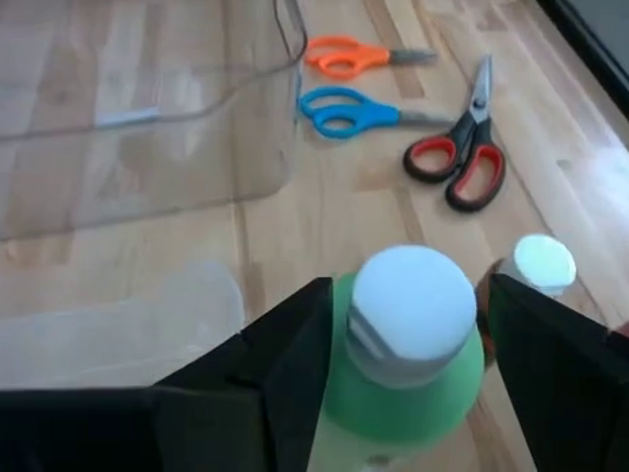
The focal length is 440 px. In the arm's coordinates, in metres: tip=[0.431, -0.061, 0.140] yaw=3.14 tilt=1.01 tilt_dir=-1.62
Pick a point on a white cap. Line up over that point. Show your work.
White cap: at (411, 317)
Where the gripper would land: (420, 302)
Error right in the picture ≈ -0.004 m
Error up in the picture ≈ -0.011 m
Picture right, in the arm's axes = (cos(yaw), sin(yaw)) = (cos(3.14), sin(3.14)) = (-1.000, 0.002)
Picture up, in the arm's axes = (-sin(yaw), cos(yaw)) = (-0.002, -1.000)
Move = error right * picture right + error up * picture up = -0.004 * (-1.000, 0.002) + (-0.011) * (-0.002, -1.000) = (0.004, 0.011) m
Target = tip + move = (0.431, -0.061) + (0.004, 0.011) = (0.435, -0.050) m
Distance to move = sqrt(0.004^2 + 0.011^2) = 0.012 m
Already lined up (within 0.02 m)? 0.012 < 0.02, so yes
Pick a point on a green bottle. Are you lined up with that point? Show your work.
Green bottle: at (405, 369)
Where the gripper would land: (420, 302)
Error right in the picture ≈ -0.005 m
Error up in the picture ≈ -0.019 m
Picture right, in the arm's axes = (cos(yaw), sin(yaw)) = (cos(3.14), sin(3.14)) = (-1.000, 0.002)
Picture up, in the arm's axes = (-sin(yaw), cos(yaw)) = (-0.002, -1.000)
Move = error right * picture right + error up * picture up = -0.005 * (-1.000, 0.002) + (-0.019) * (-0.002, -1.000) = (0.005, 0.019) m
Target = tip + move = (0.431, -0.061) + (0.005, 0.019) = (0.436, -0.042) m
Distance to move = sqrt(0.005^2 + 0.019^2) = 0.01965 m
Lined up (within 0.02 m)? 0.01965 < 0.02, so yes
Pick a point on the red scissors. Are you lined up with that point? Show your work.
Red scissors: at (468, 146)
Where the gripper would land: (420, 302)
Error right in the picture ≈ 0.073 m
Error up in the picture ≈ 0.212 m
Picture right, in the arm's axes = (cos(yaw), sin(yaw)) = (cos(3.14), sin(3.14)) = (-1.000, 0.002)
Picture up, in the arm's axes = (-sin(yaw), cos(yaw)) = (-0.002, -1.000)
Move = error right * picture right + error up * picture up = 0.073 * (-1.000, 0.002) + 0.212 * (-0.002, -1.000) = (-0.073, -0.212) m
Target = tip + move = (0.431, -0.061) + (-0.073, -0.212) = (0.358, -0.273) m
Distance to move = sqrt((-0.073)^2 + (-0.212)^2) = 0.224 m
Lined up (within 0.02 m)? 0.224 >= 0.02, so no
